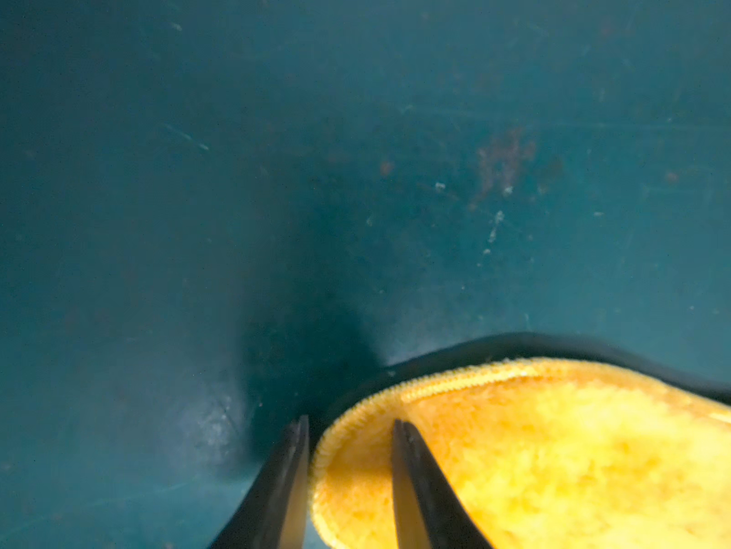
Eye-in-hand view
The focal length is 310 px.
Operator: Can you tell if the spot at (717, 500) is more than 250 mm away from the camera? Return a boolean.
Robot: false
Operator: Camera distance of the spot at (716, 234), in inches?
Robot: roughly 4.2 in
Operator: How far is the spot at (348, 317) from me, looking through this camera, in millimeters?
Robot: roughly 92 mm
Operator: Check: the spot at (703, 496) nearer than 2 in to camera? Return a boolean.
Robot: false
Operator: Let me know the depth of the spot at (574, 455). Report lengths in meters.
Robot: roughly 0.099 m
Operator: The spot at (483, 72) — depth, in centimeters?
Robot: roughly 8.6 cm
